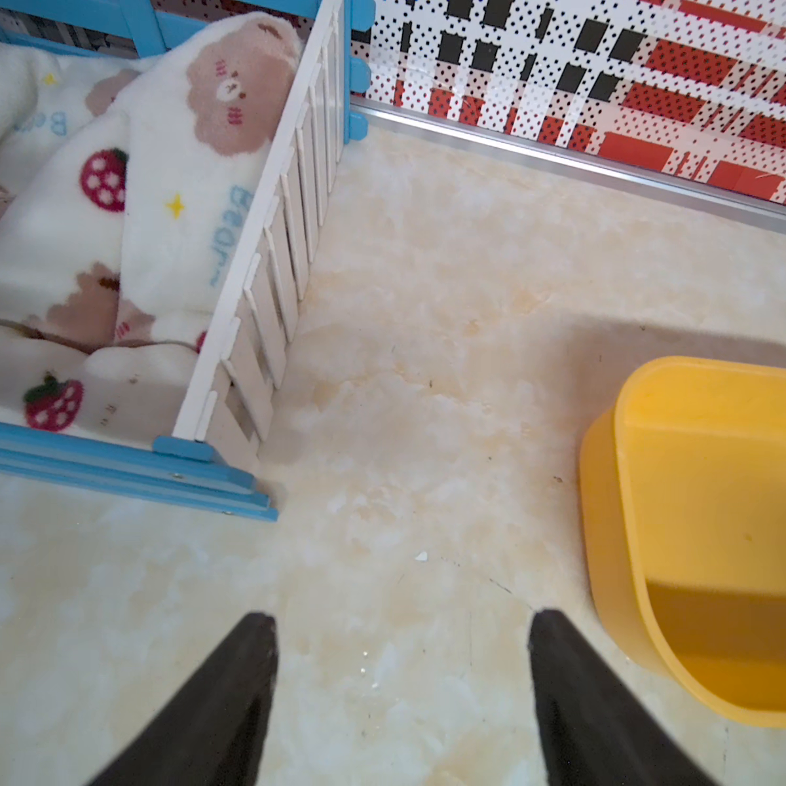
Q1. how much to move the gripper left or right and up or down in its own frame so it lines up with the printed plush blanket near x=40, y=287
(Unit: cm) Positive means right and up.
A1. -19.1, 2.6

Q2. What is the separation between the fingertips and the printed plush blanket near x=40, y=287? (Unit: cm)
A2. 25.6

